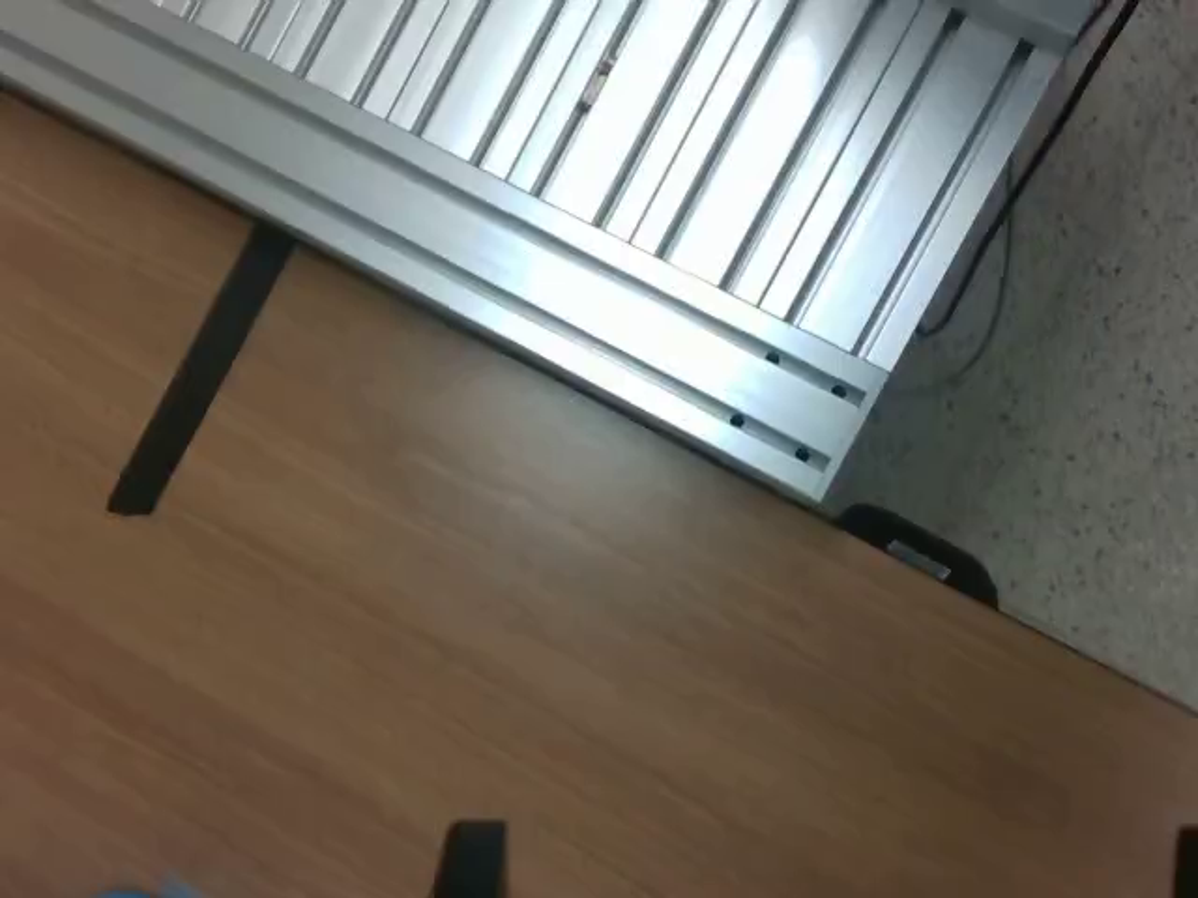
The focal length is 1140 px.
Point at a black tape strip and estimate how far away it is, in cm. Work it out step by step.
Position in the image: (244, 294)
Endpoints: (182, 363), (221, 385)
Size in the image = √((221 − 182)² + (385 − 363)²) = 45 px
Actual size ≈ 2.2 cm
Depth = focal length × actual size ÷ size in the image = 1140 × 2.2 ÷ 45 = 55.7 cm
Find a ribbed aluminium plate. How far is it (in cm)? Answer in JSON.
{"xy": [708, 204], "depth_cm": 49.1}
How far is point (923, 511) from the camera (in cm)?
124.3
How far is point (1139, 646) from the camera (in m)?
1.196
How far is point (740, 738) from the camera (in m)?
0.510
